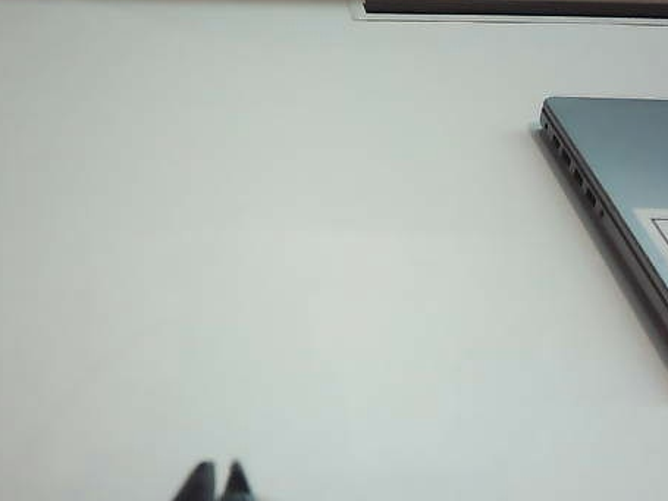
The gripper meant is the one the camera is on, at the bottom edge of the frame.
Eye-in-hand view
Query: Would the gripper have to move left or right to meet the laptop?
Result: Right.
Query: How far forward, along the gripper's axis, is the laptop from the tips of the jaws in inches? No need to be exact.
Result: Roughly 11in.
